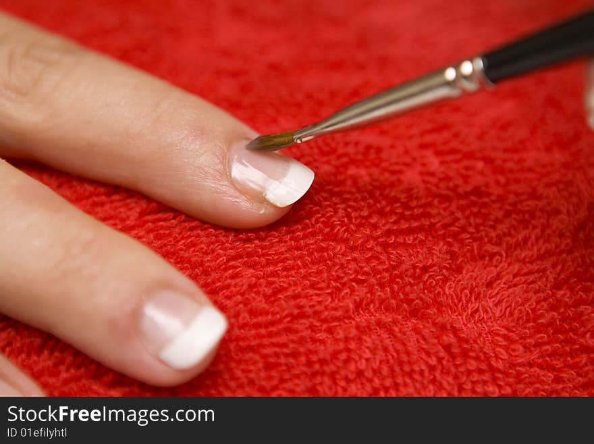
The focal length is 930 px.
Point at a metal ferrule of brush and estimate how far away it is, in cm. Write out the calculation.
Pixel: (403, 98)
Endpoints: (293, 137), (483, 69)
Apparent size = √((483 − 293)² + (137 − 69)²) = 202 px
Actual size ≈ 2.5 cm
Depth = focal length × actual size ÷ apparent size = 930 × 2.5 ÷ 202 = 11.5 cm
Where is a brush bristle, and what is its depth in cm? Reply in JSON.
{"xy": [272, 142], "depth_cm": 13.0}
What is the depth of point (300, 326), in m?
0.119
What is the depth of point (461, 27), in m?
0.170
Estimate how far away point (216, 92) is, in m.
0.152
